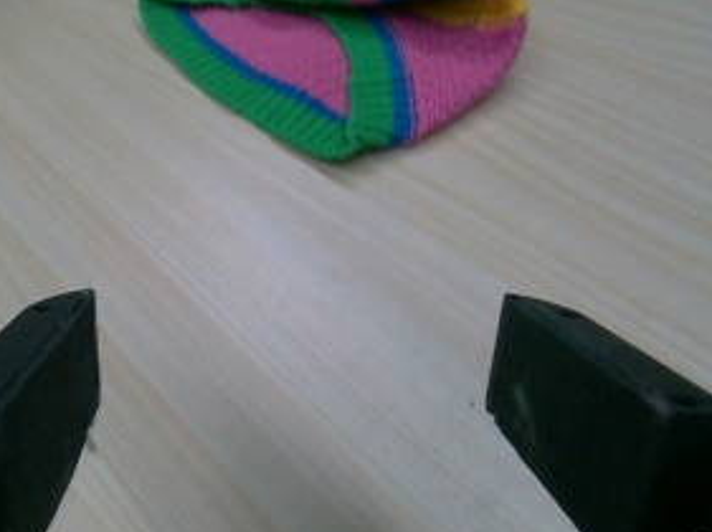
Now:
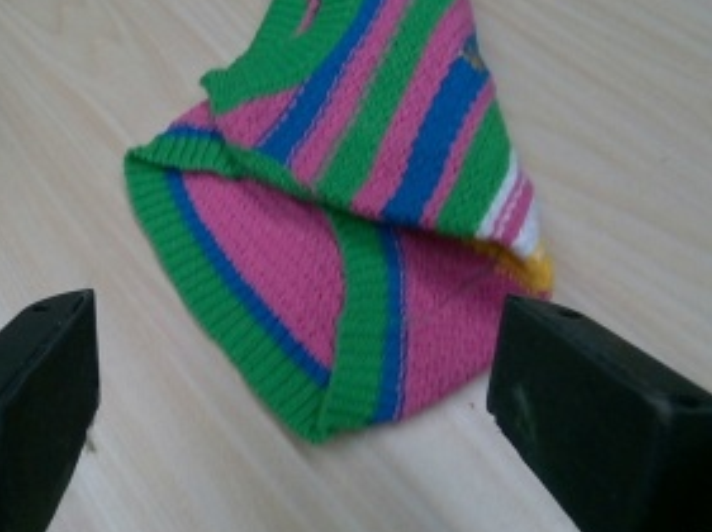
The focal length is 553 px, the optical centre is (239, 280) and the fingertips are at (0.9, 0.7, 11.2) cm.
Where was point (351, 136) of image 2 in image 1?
out of view
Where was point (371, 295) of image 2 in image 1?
[374, 60]
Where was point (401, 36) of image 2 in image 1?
out of view
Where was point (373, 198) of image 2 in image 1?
out of view
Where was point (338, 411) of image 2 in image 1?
[362, 133]
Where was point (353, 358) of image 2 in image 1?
[367, 99]
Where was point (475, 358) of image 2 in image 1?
[472, 84]
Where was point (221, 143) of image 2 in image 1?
out of view
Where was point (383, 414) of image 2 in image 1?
[402, 132]
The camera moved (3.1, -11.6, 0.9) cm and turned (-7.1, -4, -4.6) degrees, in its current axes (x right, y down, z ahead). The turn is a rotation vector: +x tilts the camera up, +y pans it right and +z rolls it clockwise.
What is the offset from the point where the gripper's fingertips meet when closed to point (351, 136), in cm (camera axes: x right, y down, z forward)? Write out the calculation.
Same point in image 1: out of view, so can't triangulate
Depth ≈ 21.4 cm
Right of the camera = (x − centre x) × depth ÷ focal length = (351 − 239) × 21.4 ÷ 553 = 4.3 cm
Down from the camera = (y − centre y) × depth ÷ focal length = (136 − 280) × 21.4 ÷ 553 = -5.6 cm
Offset = (right, down, depth) − fingertips = (4.3, -5.6, 21.4) − (0.9, 0.7, 11.2) = (3.4, -6.3, 10.2) cm
Is that point where the fingertips would close? no
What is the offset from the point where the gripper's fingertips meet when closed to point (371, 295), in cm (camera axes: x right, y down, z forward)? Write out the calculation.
Same point in image 1: (374, 60)
Lens distortion: small
Without the rotation = (374, 60) rotated by (7.1, 4, 4.6) degrees = (447, -15)
Shift in y = -15 − 295 = -310 px
Pixels from centre = -15 − 280 = -295 px
Depth = (focal length × move down − pixels from centre × move ahead) ÷ shift = (553 × (-11.6) − (-295) × 0.9) ÷ (-310) = (-6414.8 − (-265.5)) ÷ (-310) = -6149.3 ÷ (-310) = 19.8 cm
Right of the camera = (x − centre x) × depth ÷ focal length = (371 − 239) × 19.8 ÷ 553 = 4.7 cm
Down from the camera = (y − centre y) × depth ÷ focal length = (295 − 280) × 19.8 ÷ 553 = 0.5 cm
Offset = (right, down, depth) − fingertips = (4.7, 0.5, 19.8) − (0.9, 0.7, 11.2) = (3.8, -0.2, 8.6) cm
Is that point where the fingertips would close? no
